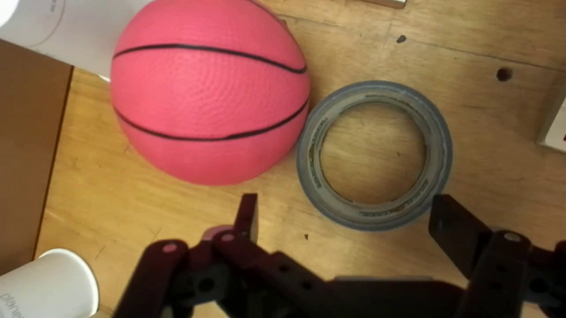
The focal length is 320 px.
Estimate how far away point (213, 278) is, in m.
0.114
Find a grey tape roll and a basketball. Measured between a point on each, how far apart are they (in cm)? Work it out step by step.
Grey tape roll: pixel (384, 217), depth ~ 22.5 cm
Basketball: pixel (211, 82), depth ~ 15.6 cm
Offset across the image ~ 13.0 cm
Depth offset = 22.5 - 15.6 = 6.9 cm
Distance = sqrt(offset across the image**2 + depth offset**2) = sqrt(13.0**2 + 6.9**2) = 14.7 cm
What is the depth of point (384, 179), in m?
0.237
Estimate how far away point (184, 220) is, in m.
0.288
